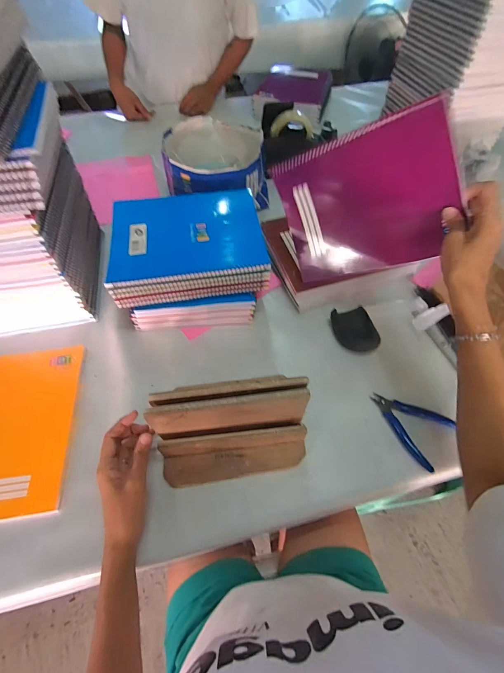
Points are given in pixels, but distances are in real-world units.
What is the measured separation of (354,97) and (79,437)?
1.300 meters

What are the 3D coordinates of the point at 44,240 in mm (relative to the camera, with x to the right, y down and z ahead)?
(-282, -130, 424)

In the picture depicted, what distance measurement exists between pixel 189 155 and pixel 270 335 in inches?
19.27

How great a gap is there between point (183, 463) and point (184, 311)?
243mm

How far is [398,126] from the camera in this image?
366 millimetres

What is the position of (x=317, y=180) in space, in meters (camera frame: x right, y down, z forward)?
(0.097, -0.233, 0.466)

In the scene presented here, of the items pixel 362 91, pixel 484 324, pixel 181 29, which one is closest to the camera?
pixel 484 324

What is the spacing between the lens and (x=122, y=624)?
1.085ft

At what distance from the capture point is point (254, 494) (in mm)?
420

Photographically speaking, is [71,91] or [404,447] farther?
[71,91]

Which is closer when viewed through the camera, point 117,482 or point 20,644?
point 117,482

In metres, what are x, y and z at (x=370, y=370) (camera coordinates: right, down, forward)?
(0.194, 0.056, 0.513)

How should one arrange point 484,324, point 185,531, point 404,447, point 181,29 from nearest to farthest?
point 484,324 → point 185,531 → point 404,447 → point 181,29

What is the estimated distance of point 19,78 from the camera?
398mm

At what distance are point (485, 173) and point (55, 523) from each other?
1010 mm

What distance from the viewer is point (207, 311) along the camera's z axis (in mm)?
540

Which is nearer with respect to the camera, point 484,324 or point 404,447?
point 484,324

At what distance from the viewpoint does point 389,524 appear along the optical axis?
1049 mm

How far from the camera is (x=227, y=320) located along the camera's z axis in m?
0.551

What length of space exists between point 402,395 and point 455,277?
201 mm

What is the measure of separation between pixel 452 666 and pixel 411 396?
1.094ft

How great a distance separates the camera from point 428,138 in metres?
0.359

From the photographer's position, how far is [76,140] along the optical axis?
86.6 cm
